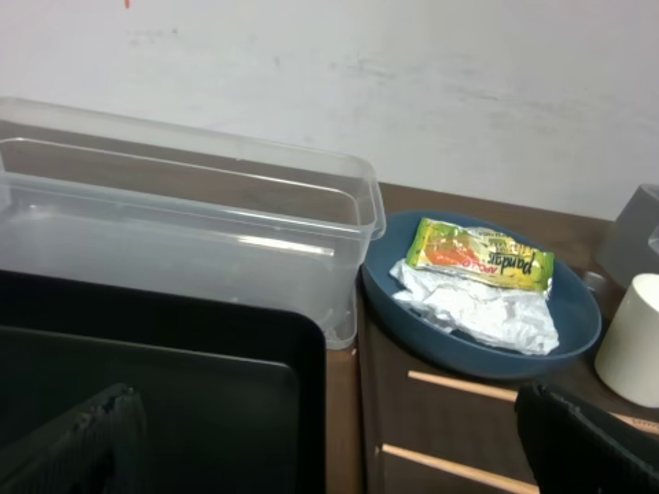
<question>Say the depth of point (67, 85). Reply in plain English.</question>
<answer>Looks like 56.5 cm.</answer>
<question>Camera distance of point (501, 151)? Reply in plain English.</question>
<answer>Looks like 61.9 cm.</answer>
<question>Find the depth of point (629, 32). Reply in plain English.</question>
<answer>Approximately 54.2 cm.</answer>
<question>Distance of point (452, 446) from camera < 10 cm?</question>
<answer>no</answer>
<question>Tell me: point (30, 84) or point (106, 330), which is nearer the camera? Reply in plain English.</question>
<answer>Point (106, 330), it seems.</answer>
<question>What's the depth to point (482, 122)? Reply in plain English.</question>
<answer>59.7 cm, roughly.</answer>
